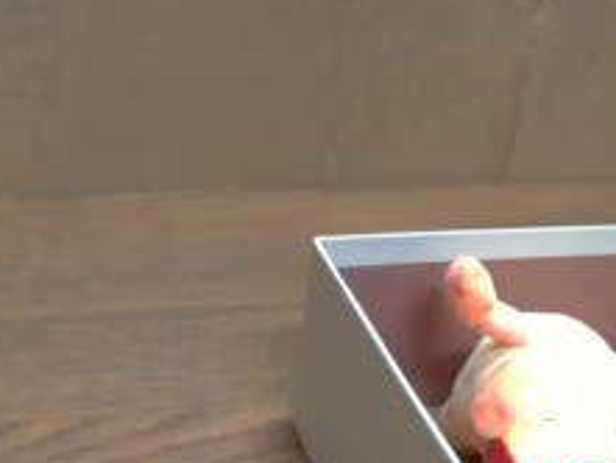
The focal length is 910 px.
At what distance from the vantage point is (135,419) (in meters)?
0.393

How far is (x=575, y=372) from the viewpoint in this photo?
1.154ft

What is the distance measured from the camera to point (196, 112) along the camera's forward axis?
1.976 feet

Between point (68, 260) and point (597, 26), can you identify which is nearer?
point (68, 260)

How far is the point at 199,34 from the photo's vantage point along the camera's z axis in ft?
1.904

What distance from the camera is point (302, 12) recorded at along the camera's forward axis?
1.947 feet

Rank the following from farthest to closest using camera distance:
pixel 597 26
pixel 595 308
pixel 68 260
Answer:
1. pixel 597 26
2. pixel 68 260
3. pixel 595 308

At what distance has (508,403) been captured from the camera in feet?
1.023

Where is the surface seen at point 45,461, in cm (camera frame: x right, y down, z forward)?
(-10.8, 9.5, 36.1)

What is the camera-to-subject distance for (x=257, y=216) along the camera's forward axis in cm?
60.0

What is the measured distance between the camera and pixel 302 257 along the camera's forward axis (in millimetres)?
551

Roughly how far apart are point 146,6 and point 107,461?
1.005 ft

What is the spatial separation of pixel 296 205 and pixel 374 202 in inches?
2.24

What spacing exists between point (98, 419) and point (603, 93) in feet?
1.531

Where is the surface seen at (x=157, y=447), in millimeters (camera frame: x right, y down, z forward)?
(-65, 92, 377)

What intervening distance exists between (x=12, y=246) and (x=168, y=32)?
166 millimetres

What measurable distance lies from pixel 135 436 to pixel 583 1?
0.451 m

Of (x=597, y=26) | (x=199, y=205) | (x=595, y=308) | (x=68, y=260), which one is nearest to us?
(x=595, y=308)

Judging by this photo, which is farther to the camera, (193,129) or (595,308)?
(193,129)

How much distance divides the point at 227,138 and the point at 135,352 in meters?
0.217

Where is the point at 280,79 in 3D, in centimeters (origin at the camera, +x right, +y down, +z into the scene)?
(-2.0, -10.0, 60.9)

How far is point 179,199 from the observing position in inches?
24.06

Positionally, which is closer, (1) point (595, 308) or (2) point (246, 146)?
(1) point (595, 308)
